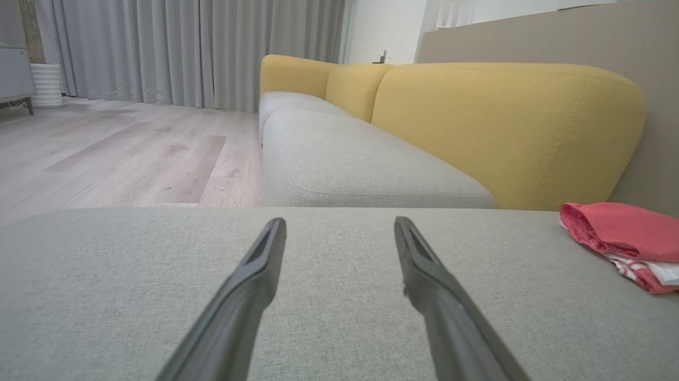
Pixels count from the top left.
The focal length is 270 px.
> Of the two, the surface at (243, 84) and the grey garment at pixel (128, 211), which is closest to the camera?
Can't see any grey garment
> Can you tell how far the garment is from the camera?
Around 32.8 cm
